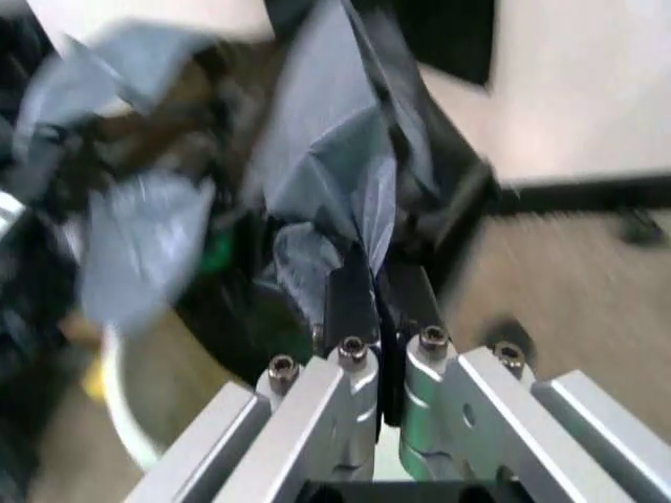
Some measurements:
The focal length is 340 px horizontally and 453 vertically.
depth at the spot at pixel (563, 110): 0.457 meters
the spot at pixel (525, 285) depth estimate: 0.486 meters
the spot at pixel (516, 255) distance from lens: 0.518 meters
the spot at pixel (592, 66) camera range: 0.420 meters
